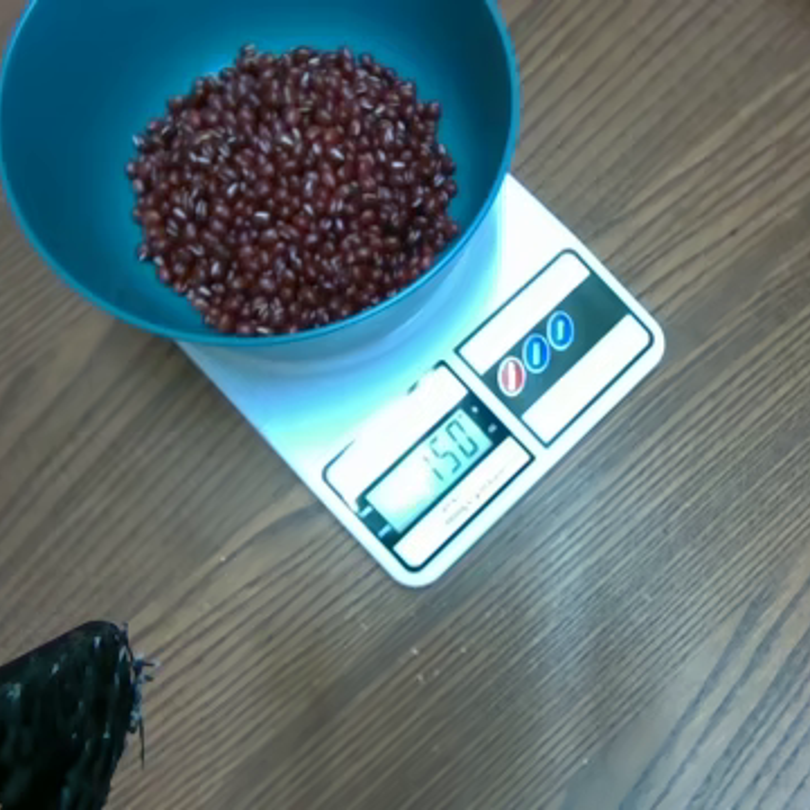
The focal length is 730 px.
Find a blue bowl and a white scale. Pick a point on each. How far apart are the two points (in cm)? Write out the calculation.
Blue bowl: at (106, 55), depth ~ 26.6 cm
White scale: at (421, 426), depth ~ 29.6 cm
Gap across the image ~ 17.8 cm
Depth gap = 29.6 - 26.6 = 3.0 cm
Total distance = sqrt(gap across the image**2 + depth gap**2) = sqrt(17.8**2 + 3.0**2) = 18.1 cm
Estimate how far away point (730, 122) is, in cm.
35.2
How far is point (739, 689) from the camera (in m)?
0.30
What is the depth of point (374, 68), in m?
0.30
